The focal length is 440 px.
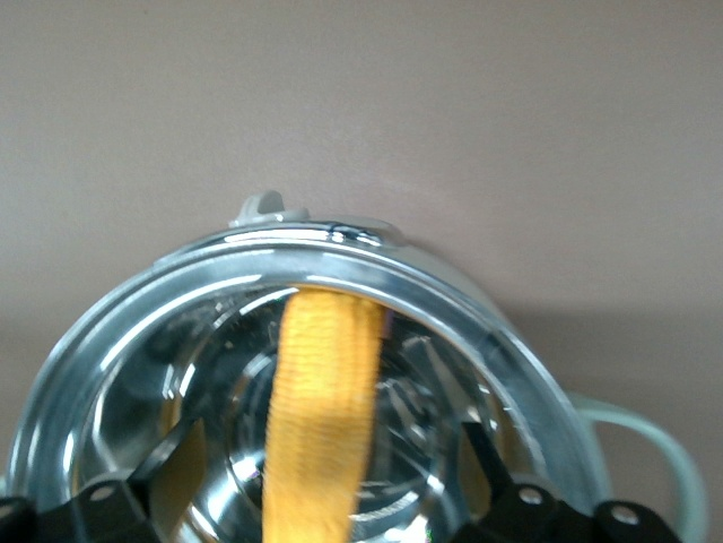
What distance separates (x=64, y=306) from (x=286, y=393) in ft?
0.775

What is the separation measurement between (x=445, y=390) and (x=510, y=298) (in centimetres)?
8.8

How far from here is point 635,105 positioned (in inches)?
10.50

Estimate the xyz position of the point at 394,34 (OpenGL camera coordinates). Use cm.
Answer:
(2.0, 15.4, -28.1)

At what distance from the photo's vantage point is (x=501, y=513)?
0.099 m

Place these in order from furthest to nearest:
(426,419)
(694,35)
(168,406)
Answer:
(694,35)
(426,419)
(168,406)

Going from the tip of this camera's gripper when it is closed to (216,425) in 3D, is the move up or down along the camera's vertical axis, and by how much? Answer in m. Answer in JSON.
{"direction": "down", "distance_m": 0.022}

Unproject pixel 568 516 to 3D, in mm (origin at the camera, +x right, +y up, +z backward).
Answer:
(49, -58, -103)

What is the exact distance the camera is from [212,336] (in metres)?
0.214

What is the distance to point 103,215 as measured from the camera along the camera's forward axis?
312 mm

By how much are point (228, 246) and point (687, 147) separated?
27.7 centimetres

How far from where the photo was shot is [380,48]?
0.283 meters

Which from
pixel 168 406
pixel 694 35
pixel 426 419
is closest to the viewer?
pixel 168 406

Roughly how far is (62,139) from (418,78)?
0.256 m

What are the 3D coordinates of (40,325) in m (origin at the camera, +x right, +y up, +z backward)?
(-0.242, -0.039, -0.324)

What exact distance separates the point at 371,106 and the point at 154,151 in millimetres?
155

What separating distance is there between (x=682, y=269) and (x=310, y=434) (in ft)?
0.812

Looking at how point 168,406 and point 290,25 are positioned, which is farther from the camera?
point 290,25

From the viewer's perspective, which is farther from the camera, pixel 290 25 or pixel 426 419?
pixel 290 25

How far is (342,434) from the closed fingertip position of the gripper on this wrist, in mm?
19

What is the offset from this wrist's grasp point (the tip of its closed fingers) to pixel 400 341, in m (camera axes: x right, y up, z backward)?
(0.030, 0.024, -0.068)

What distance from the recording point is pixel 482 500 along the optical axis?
11.7 cm

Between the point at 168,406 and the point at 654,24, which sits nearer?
the point at 168,406

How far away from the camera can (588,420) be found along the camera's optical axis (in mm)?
183

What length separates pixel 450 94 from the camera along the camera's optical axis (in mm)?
279

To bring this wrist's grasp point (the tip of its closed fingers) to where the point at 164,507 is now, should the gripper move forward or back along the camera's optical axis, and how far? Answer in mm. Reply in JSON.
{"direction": "back", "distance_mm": 45}

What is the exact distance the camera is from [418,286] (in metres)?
0.157
